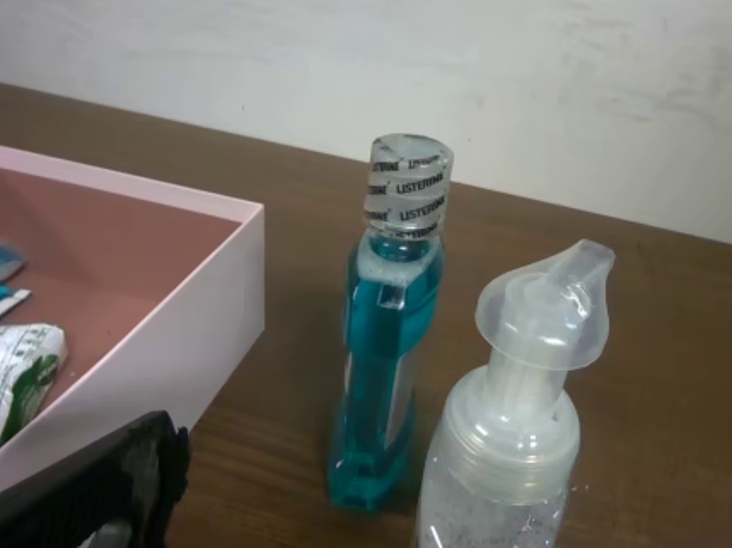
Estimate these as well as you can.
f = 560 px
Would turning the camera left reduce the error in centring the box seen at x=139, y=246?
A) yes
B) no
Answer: A
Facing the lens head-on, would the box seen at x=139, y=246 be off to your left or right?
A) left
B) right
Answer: B
